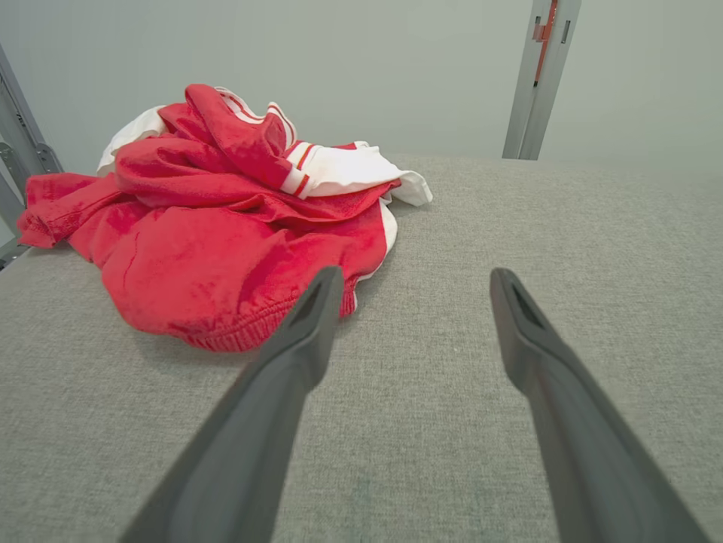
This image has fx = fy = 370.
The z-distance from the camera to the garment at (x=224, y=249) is 8.7 in.
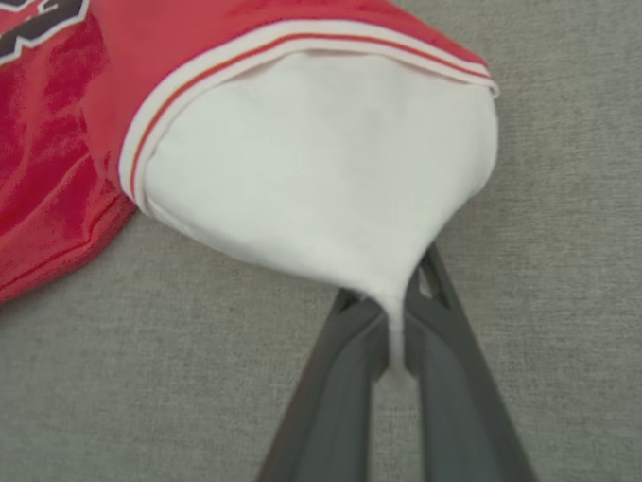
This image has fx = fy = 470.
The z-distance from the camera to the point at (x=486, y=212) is 6.6 in.
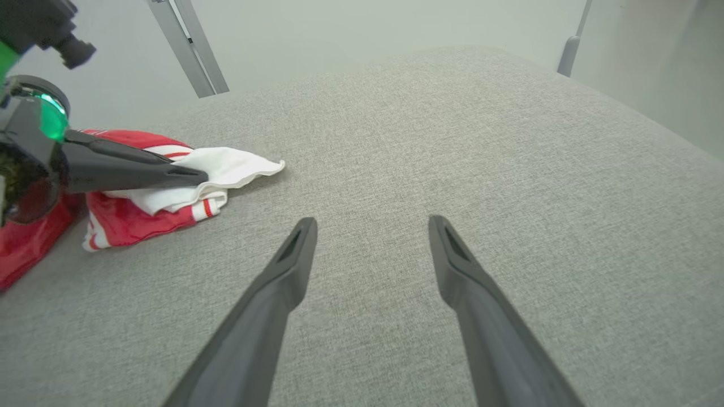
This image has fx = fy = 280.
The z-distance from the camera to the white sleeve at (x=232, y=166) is 8.3 in.
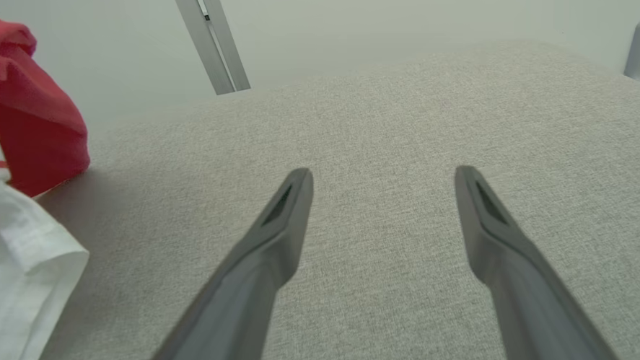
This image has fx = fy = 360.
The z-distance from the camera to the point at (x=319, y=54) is 29.8 in.
